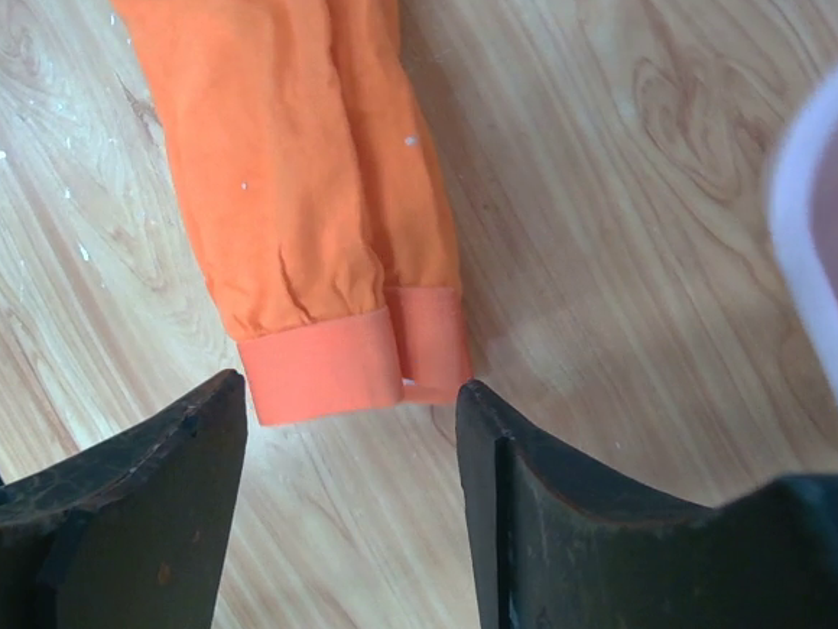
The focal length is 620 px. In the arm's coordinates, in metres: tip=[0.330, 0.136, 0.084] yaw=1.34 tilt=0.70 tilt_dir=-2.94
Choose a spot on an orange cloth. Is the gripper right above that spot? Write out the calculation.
Orange cloth: pixel (301, 151)
Spot straight below the gripper: (402, 339)
Gap right in the picture ≈ -0.028 m
Gap up in the picture ≈ 0.055 m
Picture right, in the arm's axes = (cos(yaw), sin(yaw)) = (cos(1.34), sin(1.34)) = (0.229, 0.973)
Picture up, in the arm's axes = (-sin(yaw), cos(yaw)) = (-0.973, 0.229)
Move = gap right · picture right + gap up · picture up = -0.028 · (0.229, 0.973) + 0.055 · (-0.973, 0.229) = (-0.060, -0.015) m
Goal = tip + move = (0.330, 0.136) + (-0.060, -0.015) = (0.270, 0.121) m
Length of the move = √((-0.060)² + (-0.015)²) = 0.062 m
Lined up (within 0.02 m)? 0.062 ≥ 0.02, so no
